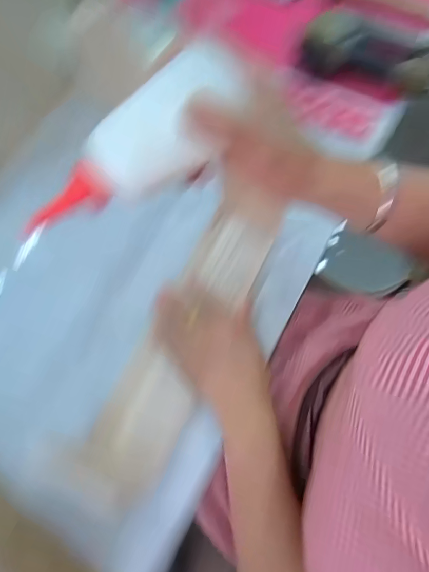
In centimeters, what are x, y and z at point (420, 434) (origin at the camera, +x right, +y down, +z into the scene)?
(10.6, 7.7, 18.5)

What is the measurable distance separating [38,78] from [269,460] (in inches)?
22.49

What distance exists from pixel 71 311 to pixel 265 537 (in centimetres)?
44.6

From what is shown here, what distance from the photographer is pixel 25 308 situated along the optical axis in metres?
0.57

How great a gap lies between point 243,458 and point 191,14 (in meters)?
0.71

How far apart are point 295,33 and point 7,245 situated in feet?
2.06

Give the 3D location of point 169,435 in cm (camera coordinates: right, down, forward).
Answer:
(-6.6, 22.0, 52.7)

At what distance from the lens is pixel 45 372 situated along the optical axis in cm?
54.3

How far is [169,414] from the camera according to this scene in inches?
21.63

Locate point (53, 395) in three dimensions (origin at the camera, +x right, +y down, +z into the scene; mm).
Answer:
(-236, 160, 524)

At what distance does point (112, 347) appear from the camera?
0.59 meters

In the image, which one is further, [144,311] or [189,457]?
[144,311]

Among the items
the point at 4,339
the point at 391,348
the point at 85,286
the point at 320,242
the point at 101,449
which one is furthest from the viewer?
the point at 85,286

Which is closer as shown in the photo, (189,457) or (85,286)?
(189,457)

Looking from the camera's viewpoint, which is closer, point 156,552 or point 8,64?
point 156,552

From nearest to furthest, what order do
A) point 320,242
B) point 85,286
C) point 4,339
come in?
point 320,242 < point 4,339 < point 85,286

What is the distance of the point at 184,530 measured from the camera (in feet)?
1.43

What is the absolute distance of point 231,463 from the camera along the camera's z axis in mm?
331

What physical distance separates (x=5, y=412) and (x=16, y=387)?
1.48 inches

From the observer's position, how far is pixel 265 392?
0.37 metres

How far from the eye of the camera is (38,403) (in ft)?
1.67

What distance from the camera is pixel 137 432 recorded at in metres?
0.52

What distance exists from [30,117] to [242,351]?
470 millimetres
